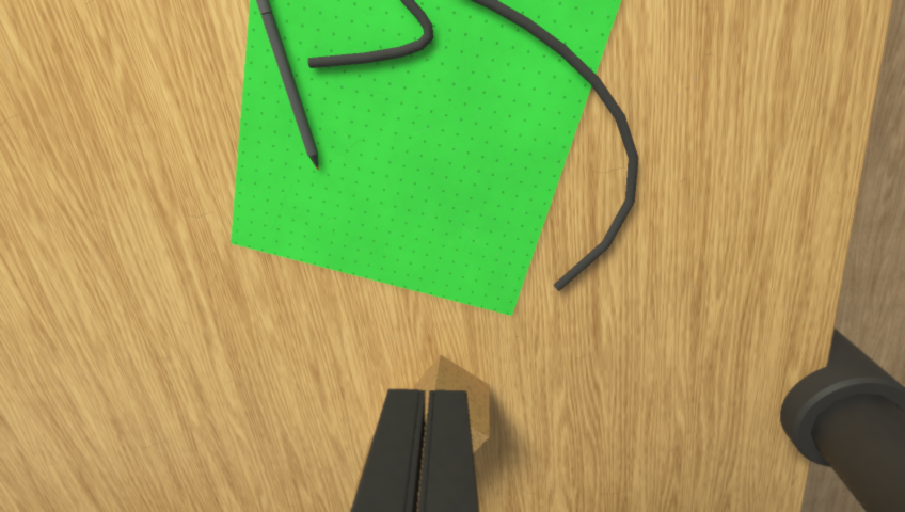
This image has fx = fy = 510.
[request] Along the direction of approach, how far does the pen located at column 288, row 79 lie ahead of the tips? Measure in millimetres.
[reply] Roughly 275 millimetres.
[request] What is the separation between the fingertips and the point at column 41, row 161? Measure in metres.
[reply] Roughly 0.43 metres.
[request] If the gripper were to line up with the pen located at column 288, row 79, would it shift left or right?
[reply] Left.
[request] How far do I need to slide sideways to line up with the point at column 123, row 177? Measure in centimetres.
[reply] Left: 25 centimetres.
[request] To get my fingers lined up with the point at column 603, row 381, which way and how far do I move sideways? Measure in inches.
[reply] Right: 5 inches.
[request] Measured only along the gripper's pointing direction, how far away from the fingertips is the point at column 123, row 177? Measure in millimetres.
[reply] Roughly 289 millimetres.
